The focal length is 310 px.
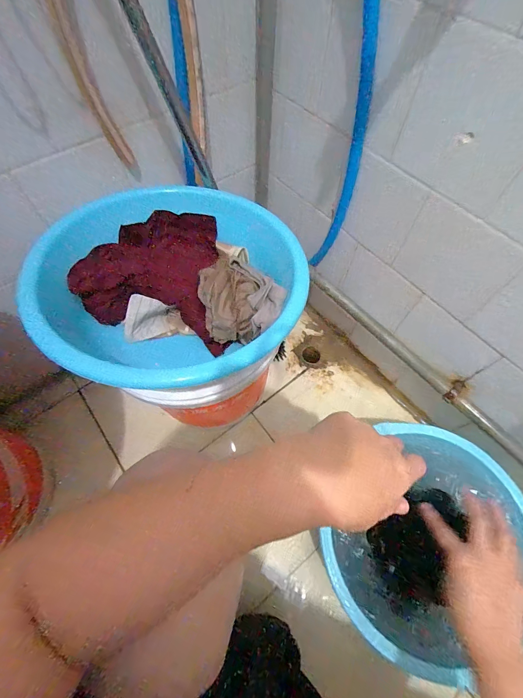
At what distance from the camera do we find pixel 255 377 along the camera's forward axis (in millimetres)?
456

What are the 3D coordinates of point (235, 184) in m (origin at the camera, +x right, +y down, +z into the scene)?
(-0.055, -0.345, 0.648)

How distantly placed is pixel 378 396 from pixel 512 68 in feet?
1.964

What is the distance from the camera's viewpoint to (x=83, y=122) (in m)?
0.477

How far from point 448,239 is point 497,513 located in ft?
1.192

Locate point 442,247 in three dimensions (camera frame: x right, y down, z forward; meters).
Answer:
(0.271, -0.151, 0.463)

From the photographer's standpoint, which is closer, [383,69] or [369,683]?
[383,69]

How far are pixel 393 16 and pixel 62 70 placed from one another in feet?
1.327

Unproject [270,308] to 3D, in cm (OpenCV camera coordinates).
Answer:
(1.1, -5.3, 40.5)

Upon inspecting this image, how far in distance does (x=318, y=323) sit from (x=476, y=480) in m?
0.469

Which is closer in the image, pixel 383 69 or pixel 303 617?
pixel 383 69

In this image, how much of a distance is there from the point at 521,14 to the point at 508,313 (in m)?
0.313

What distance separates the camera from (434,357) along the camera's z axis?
1.866 feet

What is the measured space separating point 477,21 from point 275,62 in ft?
0.946

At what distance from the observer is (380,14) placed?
1.118 ft

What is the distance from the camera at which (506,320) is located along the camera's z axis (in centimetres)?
43.9

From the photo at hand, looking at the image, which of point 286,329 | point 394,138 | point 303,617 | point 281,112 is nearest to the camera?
point 286,329

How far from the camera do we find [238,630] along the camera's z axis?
471mm

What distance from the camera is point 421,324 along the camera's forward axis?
56.1 cm

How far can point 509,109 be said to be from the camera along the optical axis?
0.311 meters

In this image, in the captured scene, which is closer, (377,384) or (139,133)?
(139,133)

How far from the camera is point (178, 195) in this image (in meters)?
0.497

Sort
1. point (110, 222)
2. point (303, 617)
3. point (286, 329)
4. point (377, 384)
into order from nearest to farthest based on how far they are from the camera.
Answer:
point (286, 329)
point (110, 222)
point (303, 617)
point (377, 384)
